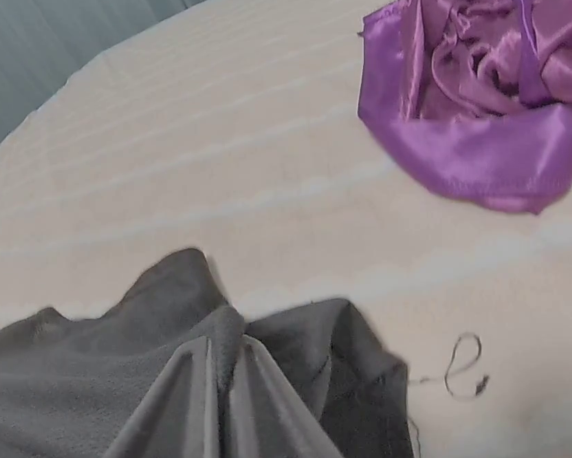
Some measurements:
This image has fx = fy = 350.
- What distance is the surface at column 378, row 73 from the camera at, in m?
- About 0.226 metres.
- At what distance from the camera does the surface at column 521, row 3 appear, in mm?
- 139 millimetres from the camera.
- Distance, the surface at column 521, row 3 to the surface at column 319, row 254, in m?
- 0.162 metres or so.
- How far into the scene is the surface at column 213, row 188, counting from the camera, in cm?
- Looks like 26.5 centimetres.
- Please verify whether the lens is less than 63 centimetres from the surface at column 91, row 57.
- no
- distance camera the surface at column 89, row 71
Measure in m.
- Roughly 0.920 metres.
